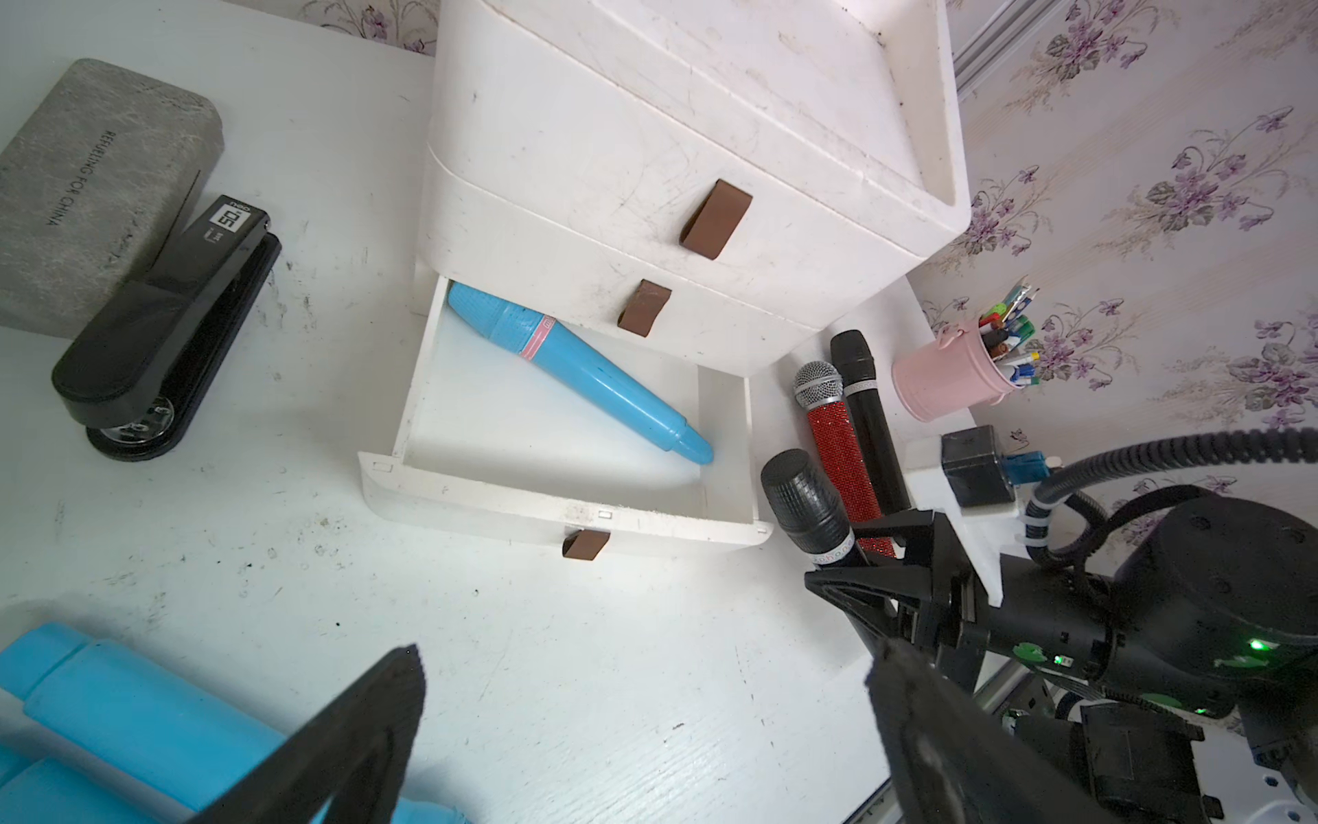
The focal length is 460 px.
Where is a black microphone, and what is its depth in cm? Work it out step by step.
Position in the image: (803, 496)
Edge pixels: (779, 453), (839, 566)
Apparent size = sqrt((839 - 779)^2 + (566 - 453)^2) = 128 px
Actual size ≈ 8.3 cm
Depth = focal length * actual size / apparent size = 460 * 8.3 / 128 = 29.8 cm
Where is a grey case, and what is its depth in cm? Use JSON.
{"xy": [107, 161], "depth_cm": 25.9}
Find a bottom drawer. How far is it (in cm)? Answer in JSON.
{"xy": [510, 461], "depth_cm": 33.9}
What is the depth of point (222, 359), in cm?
27.6
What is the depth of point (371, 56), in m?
0.41
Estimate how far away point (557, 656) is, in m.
0.31
